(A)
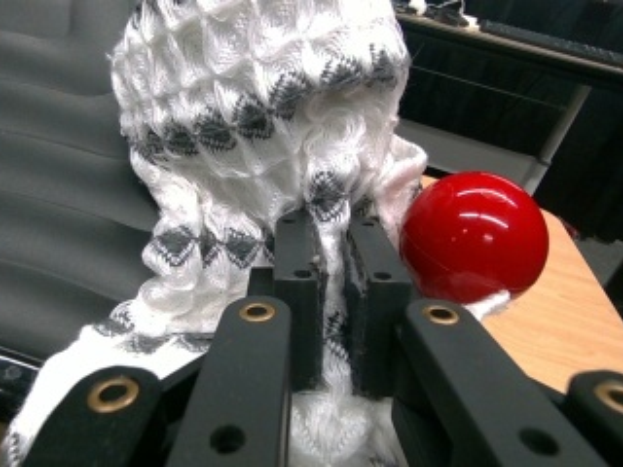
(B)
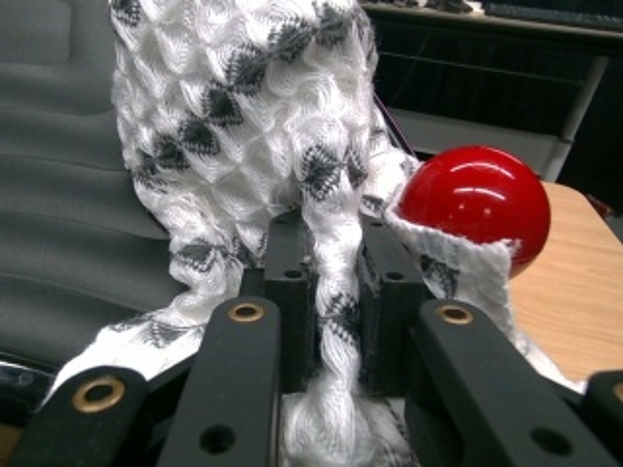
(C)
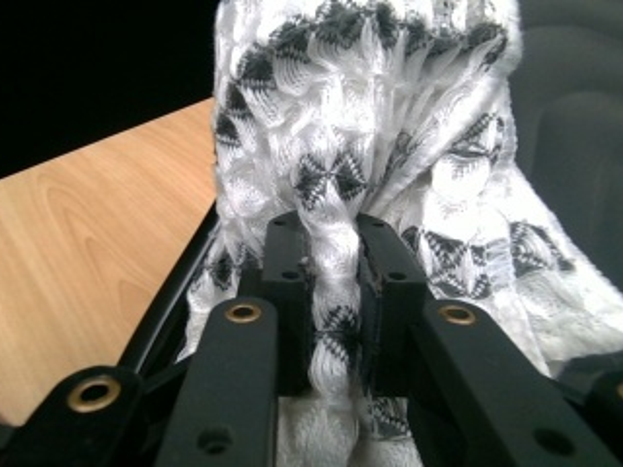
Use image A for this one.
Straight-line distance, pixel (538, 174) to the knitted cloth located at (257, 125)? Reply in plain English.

Around 67.0 in, point to point.

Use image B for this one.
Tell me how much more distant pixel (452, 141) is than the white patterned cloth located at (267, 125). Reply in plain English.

62.4 in farther.

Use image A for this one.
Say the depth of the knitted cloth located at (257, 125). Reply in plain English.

It's about 3.9 in away.

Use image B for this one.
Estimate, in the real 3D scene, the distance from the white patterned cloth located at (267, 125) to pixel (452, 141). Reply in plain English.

Around 67.5 in, point to point.

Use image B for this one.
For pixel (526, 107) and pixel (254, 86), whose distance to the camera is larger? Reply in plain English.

Pixel (526, 107) is the farther one.

